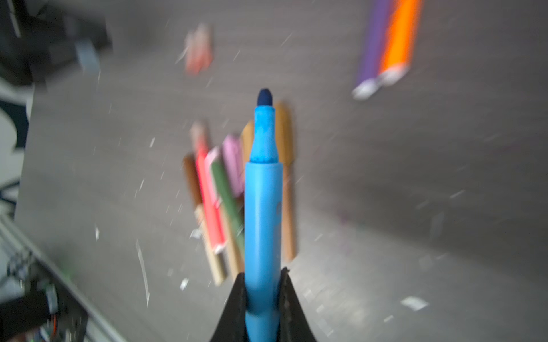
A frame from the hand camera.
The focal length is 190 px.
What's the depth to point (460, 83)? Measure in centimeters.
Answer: Approximately 13.7 centimeters.
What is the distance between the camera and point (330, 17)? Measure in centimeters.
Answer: Looks like 17.6 centimeters.
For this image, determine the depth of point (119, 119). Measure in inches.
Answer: Roughly 11.7 inches.
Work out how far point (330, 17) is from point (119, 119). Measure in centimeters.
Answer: Roughly 31.4 centimeters in a straight line.
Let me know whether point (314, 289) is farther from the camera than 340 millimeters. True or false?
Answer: False.
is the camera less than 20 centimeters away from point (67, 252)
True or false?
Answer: False.
